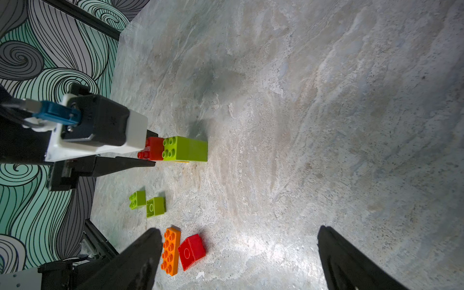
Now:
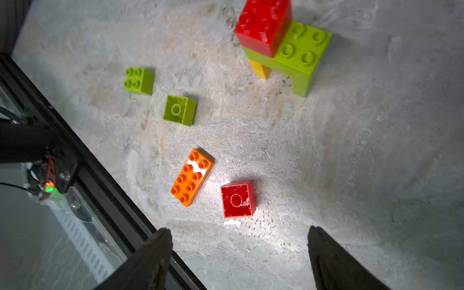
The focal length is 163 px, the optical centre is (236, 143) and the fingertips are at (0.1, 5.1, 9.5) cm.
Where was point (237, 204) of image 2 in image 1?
[188, 256]
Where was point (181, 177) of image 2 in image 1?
[164, 253]
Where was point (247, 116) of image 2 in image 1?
[187, 189]
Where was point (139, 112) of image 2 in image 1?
[142, 219]
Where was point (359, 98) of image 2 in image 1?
[228, 146]
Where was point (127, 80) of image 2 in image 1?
[131, 203]
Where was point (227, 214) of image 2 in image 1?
[184, 267]
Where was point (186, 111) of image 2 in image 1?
[155, 205]
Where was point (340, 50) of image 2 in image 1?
[212, 125]
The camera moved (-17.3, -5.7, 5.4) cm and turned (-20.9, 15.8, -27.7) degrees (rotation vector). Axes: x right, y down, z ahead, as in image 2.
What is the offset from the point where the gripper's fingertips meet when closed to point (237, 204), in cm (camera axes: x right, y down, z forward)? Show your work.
In image 1: (188, 256)
Lens distortion: small
Corrected for the turn = (188, 256) rotated by (20.9, -15.8, 27.7) degrees = (110, 151)
Shift in x = 110 - 237 = -127 px
Pixels from centre = 110 - 236 = -126 px
Depth = (focal length · move right - pixels from centre · move ahead) / shift = (163 · (-17.3) - (-126) · 5.4) / (-127) = (-2819.9 - (-680.4)) / (-127) = -2139.5 / (-127) = 16.8 cm
Right of the camera ≈ 0.2 cm
Down from the camera ≈ 5.9 cm
From the fingertips = (right, down, depth) - fingertips = (0.2, 5.9, 16.8) - (0.1, 5.1, 9.5) = (0.1, 0.8, 7.3) cm
Between the fingers? no
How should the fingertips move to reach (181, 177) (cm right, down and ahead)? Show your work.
In image 1: (164, 253)
Lens distortion: small
Corrected for the turn = (164, 253) rotated by (20.9, -15.8, 27.7) degrees = (82, 139)
Shift in x = 82 - 181 = -99 px
Pixels from centre = 82 - 236 = -154 px
Depth = (focal length · move right - pixels from centre · move ahead) / shift = (163 · (-17.3) - (-154) · 5.4) / (-99) = (-2819.9 - (-831.6)) / (-99) = -1988.3 / (-99) = 20.1 cm
Right of the camera ≈ -6.7 cm
Down from the camera ≈ 3.9 cm
From the fingertips = (right, down, depth) - fingertips = (-6.7, 3.9, 20.1) - (0.1, 5.1, 9.5) = (-6.8, -1.2, 10.6) cm
Between the fingers? no
